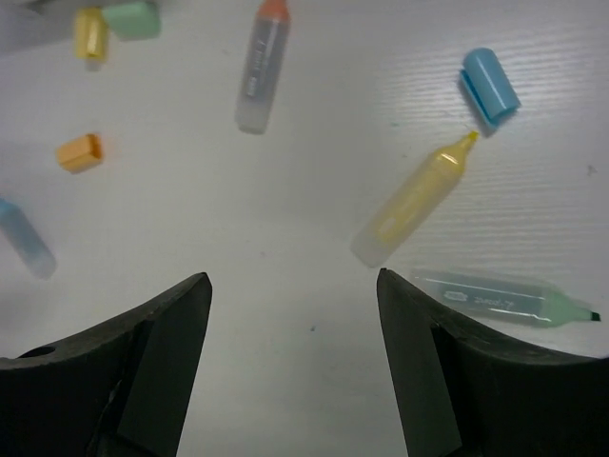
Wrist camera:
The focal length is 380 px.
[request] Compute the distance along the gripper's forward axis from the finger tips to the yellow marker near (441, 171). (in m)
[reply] 0.099 meters
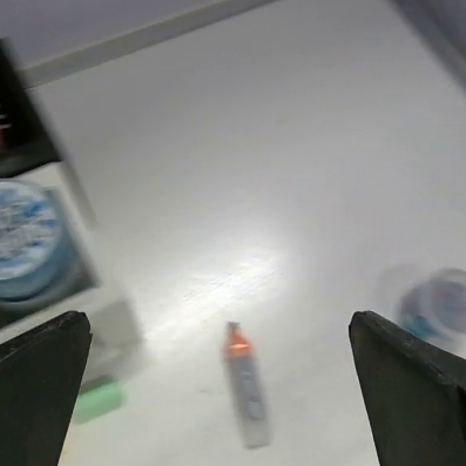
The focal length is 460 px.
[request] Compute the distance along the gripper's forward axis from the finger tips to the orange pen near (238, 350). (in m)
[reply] 0.113 meters
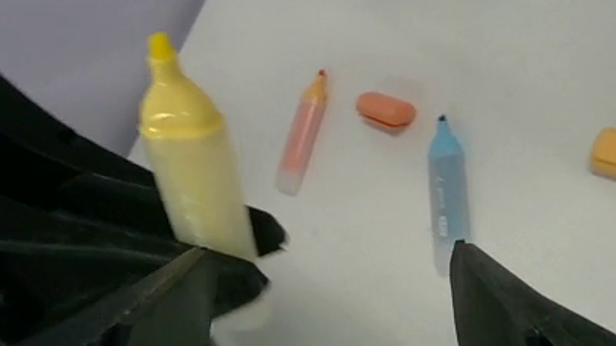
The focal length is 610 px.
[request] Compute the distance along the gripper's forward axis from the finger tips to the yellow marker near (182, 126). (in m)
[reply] 0.033 meters
